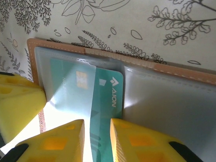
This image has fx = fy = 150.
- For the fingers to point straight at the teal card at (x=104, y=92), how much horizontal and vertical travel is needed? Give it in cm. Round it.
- It needs 0 centimetres to the right and 2 centimetres up.
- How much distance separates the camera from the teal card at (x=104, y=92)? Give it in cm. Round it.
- It's about 10 centimetres away.
